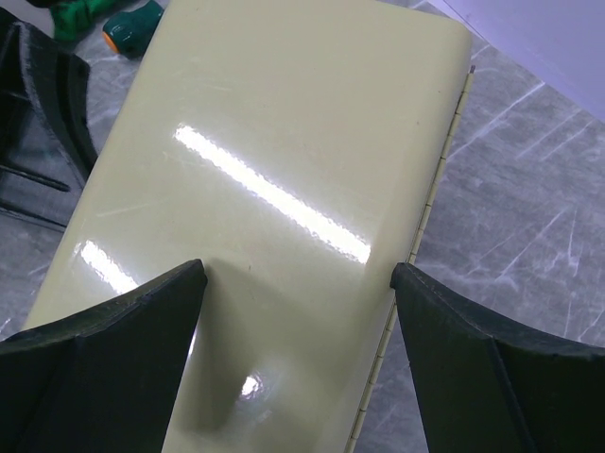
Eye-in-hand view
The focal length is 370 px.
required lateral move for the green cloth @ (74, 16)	left
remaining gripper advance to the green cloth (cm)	28.8
